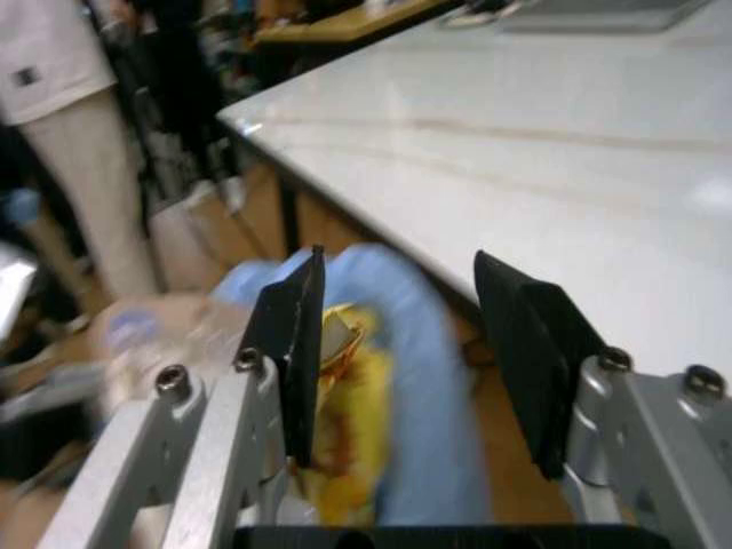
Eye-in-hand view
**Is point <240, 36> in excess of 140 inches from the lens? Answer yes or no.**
No.

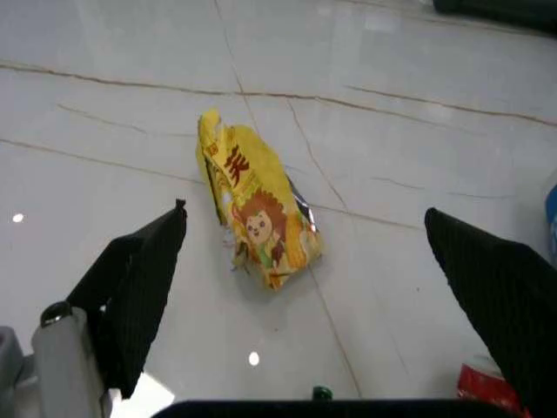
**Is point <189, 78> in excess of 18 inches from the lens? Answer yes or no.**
No.

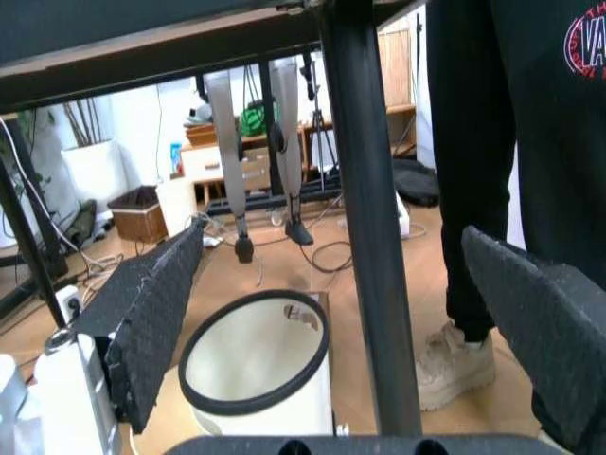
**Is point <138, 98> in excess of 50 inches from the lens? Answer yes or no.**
Yes.

